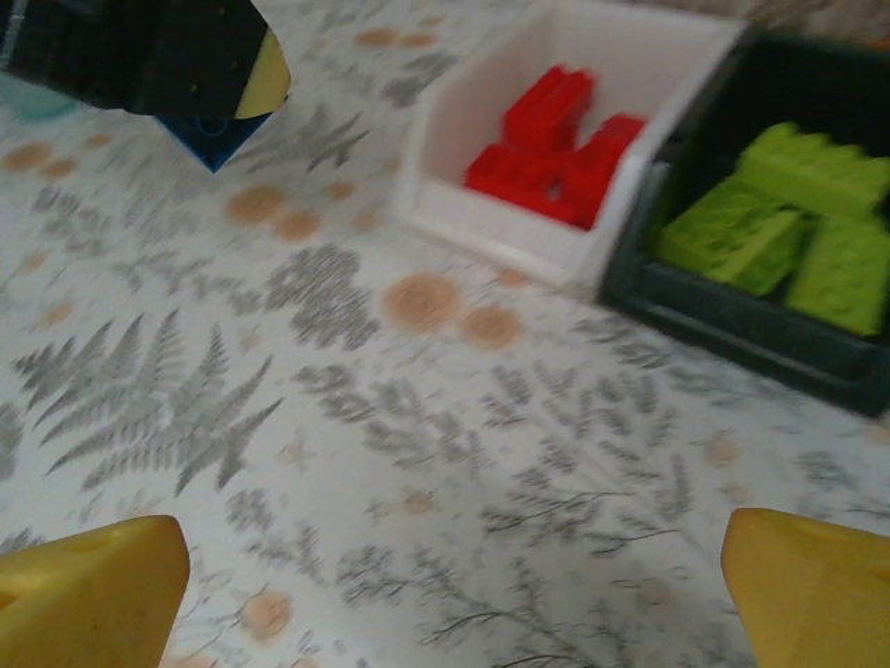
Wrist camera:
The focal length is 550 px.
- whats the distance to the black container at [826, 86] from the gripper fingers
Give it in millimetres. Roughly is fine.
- Looks like 318 millimeters.
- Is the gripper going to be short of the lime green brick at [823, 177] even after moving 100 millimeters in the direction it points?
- Yes.
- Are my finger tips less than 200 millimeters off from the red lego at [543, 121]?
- No.
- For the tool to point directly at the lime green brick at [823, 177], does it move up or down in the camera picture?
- Shift up, then it points at the lime green brick at [823, 177].
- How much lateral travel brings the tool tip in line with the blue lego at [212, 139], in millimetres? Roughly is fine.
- 98 millimeters to the left or so.
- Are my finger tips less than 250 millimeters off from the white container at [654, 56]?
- No.
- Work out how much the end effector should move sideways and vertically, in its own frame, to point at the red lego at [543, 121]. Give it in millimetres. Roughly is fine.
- To center the red lego at [543, 121] on the tool axis, the gripper moves 55 millimeters to the right and 50 millimeters up.
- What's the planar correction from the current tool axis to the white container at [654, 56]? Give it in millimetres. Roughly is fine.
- The sideways and vertical offset from the gripper's axis to the white container at [654, 56] is 124 millimeters to the right and 86 millimeters up.
